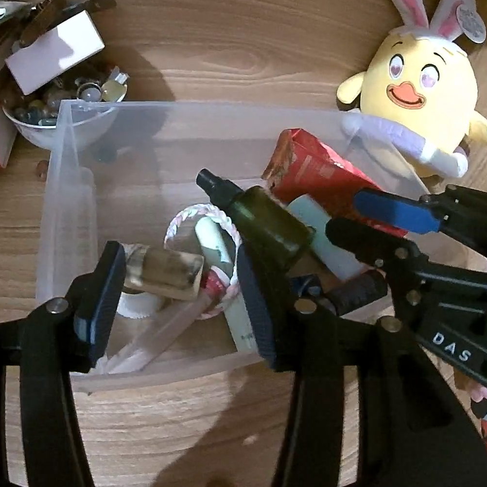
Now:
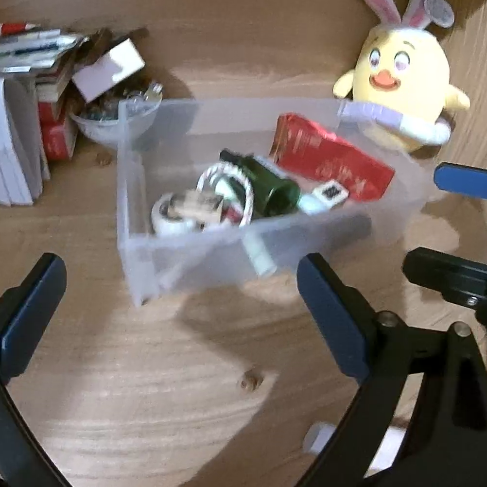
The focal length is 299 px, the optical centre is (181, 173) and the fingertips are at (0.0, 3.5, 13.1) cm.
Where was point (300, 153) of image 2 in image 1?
[305, 183]
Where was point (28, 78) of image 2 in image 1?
out of view
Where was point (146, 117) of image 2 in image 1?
[99, 120]
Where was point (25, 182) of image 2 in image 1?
out of view
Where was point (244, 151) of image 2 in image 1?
[231, 176]
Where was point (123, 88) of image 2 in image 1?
[75, 76]
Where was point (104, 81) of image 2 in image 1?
[48, 67]
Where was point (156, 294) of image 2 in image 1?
[106, 383]
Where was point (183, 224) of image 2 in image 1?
[145, 301]
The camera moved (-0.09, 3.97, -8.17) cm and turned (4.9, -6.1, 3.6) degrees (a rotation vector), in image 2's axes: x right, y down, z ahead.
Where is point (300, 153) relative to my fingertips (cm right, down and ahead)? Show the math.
In image 1: (305, 183)
Lens distortion: small
Corrected for the turn = (305, 183) rotated by (-4.9, 6.1, -3.6) degrees = (346, 201)
Shift in y = 201 - 153 = 48 px
Pixels from centre = 201 - 173 = 28 px
Depth = (focal length * move down - pixels from centre * move ahead) / shift = (299 * 3.97 - 28 * (-8.17)) / 48 = (1187.03 - (-228.76)) / 48 = 1415.79 / 48 = 29.5 cm
Right of the camera ~ 12.5 cm
Down from the camera ~ -2.1 cm
From the fingertips = (right, down, depth) - fingertips = (12.5, -2.1, 29.5) - (0.0, 3.5, 13.1) = (12.5, -5.6, 16.4) cm
Is that point where the fingertips would close? no
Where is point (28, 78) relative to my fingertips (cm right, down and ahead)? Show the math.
In image 1: out of view, so can't triangulate
Depth by eye ~ 24.0 cm
Right of the camera ~ -14.1 cm
Down from the camera ~ -8.8 cm
From the fingertips = (right, down, depth) - fingertips = (-14.1, -8.8, 24.0) - (0.0, 3.5, 13.1) = (-14.1, -12.3, 10.9) cm
Is that point where the fingertips would close? no
